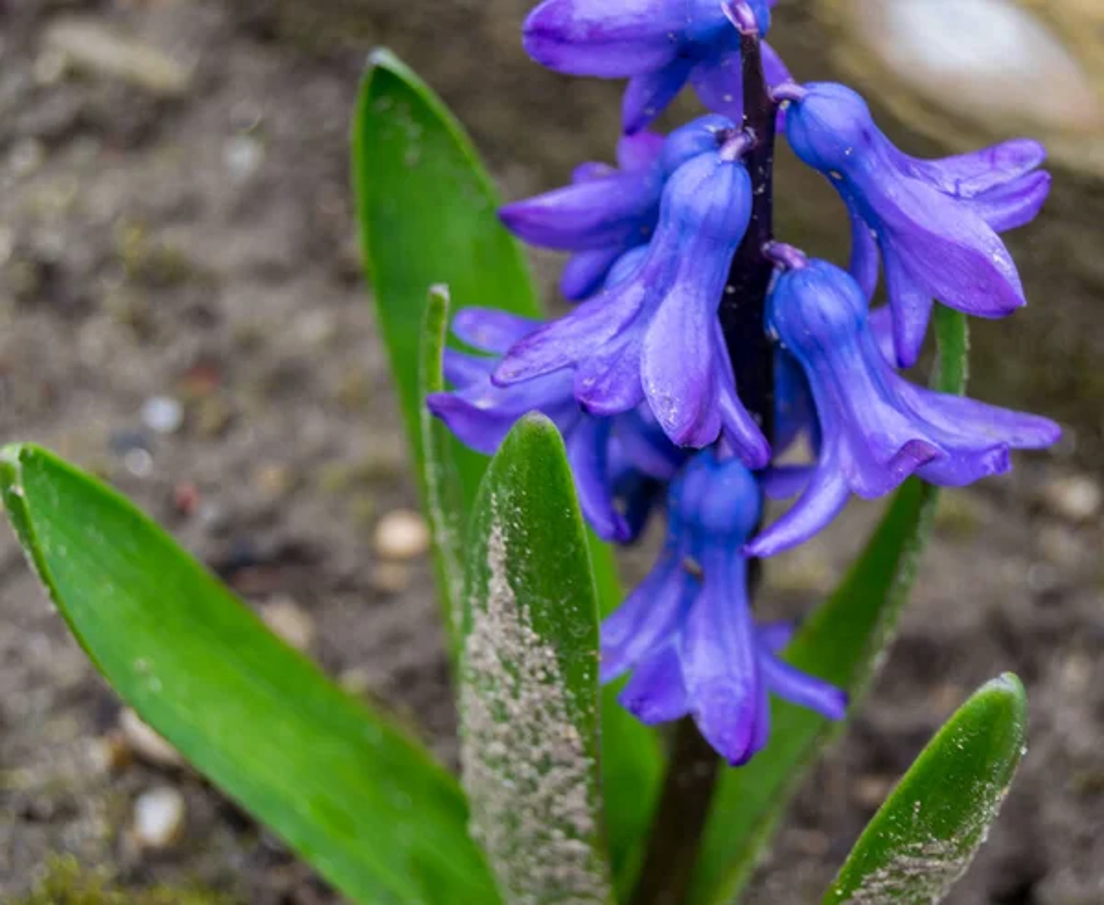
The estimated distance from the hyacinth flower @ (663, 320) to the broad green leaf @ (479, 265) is 2.8 inches.
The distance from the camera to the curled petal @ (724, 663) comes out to 8.1 inches.
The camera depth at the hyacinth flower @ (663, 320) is 7.5 inches.
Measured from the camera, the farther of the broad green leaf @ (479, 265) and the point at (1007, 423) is the broad green leaf @ (479, 265).
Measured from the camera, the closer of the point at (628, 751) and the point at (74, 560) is the point at (74, 560).
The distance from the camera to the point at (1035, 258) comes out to 13.3 inches.
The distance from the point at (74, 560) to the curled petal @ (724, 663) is 2.8 inches.
